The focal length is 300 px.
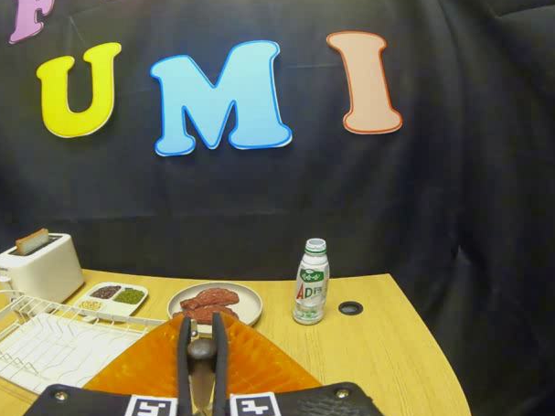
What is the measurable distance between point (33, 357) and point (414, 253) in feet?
3.054

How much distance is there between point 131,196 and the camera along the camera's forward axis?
71.5cm

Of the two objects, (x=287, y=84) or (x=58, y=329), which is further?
(x=287, y=84)

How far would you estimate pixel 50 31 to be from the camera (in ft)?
1.869

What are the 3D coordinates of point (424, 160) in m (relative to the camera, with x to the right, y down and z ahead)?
(0.389, -0.132, 0.703)

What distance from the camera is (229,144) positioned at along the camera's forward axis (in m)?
0.685

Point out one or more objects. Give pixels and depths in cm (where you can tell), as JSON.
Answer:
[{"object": "white wire dish rack", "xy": [39, 342]}, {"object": "metal spoon", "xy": [202, 383]}, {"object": "small divided snack tray", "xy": [111, 298], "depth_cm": 58.8}, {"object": "white toaster", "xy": [39, 266], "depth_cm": 48.3}, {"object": "small bottle", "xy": [312, 282], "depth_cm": 52.2}, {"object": "wooden table", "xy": [388, 369], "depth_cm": 40.1}]

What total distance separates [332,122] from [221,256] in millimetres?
468

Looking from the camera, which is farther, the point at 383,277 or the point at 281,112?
the point at 383,277

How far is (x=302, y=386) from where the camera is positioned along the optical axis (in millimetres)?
83

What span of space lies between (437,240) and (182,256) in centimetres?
71.3

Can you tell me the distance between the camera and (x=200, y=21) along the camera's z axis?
2.006 ft

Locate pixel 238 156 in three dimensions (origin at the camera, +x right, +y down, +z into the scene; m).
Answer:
(-0.090, -0.138, 0.691)

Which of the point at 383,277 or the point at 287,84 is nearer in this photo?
the point at 287,84

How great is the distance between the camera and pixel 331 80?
0.647 metres

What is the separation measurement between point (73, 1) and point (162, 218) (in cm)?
86.5

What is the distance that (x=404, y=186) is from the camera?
71.9 centimetres

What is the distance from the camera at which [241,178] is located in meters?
0.705
